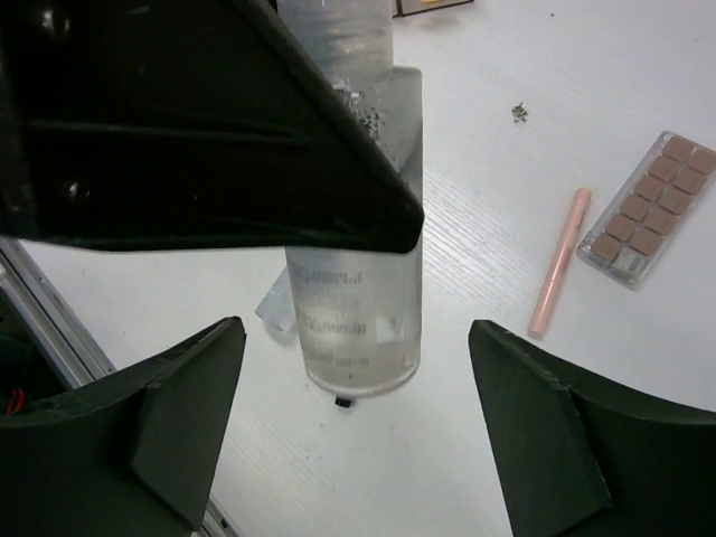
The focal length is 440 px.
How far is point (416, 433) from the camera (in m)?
0.346
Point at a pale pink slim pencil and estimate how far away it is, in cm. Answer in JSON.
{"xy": [580, 204], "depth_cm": 36.3}
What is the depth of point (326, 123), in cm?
9.0
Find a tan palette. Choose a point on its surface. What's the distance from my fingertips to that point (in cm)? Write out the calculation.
Where the fingertips would meet: pixel (354, 328), depth ~ 14.9 cm
Tan palette: pixel (622, 245), depth ~ 34.6 cm
Forward = object depth - fingertip depth = 34.6 - 14.9 = 19.7 cm
Right of the fingertips ~ 21.3 cm
Down from the fingertips ~ -3.8 cm
Distance = sqrt(forward**2 + right**2 + down**2) = sqrt(19.7**2 + 21.3**2 + (-3.8)**2) = 29.3 cm
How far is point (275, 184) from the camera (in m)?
0.094
